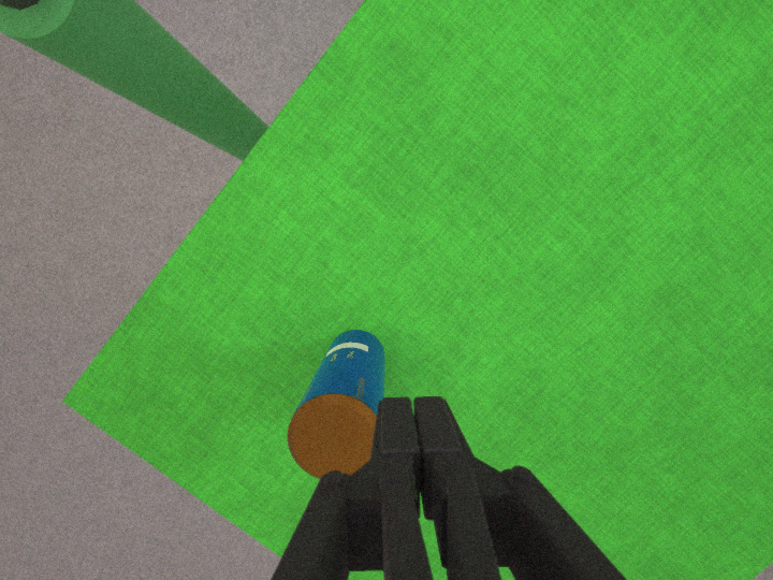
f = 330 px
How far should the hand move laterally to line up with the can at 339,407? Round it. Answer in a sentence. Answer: I'd say 3 cm left.
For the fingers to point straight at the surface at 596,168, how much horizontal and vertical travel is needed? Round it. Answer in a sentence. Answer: Move 17 cm right and 13 cm up.
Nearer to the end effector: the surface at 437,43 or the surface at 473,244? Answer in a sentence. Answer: It's the surface at 473,244 that's closer.
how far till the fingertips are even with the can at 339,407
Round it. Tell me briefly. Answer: Still 5 cm.
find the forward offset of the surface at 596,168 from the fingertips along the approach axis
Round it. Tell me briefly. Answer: 18 cm.
